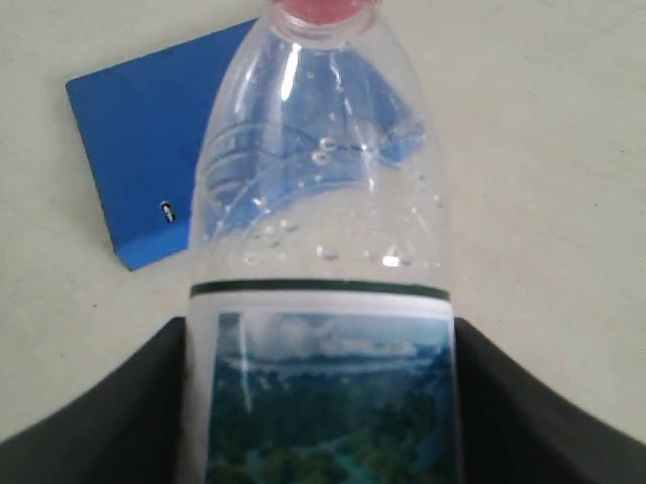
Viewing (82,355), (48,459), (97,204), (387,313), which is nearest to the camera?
(48,459)

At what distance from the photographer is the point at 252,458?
7.7cm

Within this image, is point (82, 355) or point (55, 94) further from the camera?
point (55, 94)

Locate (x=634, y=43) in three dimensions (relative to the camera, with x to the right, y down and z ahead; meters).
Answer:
(0.232, -0.131, 0.371)

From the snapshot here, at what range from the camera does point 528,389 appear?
0.086 meters

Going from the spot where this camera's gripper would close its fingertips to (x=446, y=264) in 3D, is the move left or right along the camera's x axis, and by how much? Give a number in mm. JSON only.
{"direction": "right", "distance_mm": 70}

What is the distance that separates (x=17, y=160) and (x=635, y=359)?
1.201 feet

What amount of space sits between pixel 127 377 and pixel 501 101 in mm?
316

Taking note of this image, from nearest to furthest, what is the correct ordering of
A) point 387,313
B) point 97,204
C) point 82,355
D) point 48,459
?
1. point 48,459
2. point 387,313
3. point 82,355
4. point 97,204

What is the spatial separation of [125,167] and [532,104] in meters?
0.264

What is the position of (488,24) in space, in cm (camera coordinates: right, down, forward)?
(12.7, -14.9, 38.3)

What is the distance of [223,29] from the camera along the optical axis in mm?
354

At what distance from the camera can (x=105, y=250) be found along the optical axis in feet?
0.917

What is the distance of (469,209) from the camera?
0.966 feet

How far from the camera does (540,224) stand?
0.948ft

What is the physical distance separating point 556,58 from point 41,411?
38.6 centimetres

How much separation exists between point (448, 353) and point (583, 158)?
270mm

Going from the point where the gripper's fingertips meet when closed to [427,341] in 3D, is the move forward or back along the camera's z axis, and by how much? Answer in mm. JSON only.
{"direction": "back", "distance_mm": 32}

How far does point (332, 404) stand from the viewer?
0.078 m

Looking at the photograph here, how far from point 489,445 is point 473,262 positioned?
195mm

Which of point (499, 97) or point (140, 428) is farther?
point (499, 97)

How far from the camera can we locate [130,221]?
10.25 inches

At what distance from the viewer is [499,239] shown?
284 mm

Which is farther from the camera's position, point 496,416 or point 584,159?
point 584,159

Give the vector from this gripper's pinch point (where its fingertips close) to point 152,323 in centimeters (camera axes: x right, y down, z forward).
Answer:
(-8.6, 2.1, 13.8)

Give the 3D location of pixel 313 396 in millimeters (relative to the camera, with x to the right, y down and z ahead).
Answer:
(-1, 28, 79)

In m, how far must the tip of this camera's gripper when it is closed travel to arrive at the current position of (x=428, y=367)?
0.039
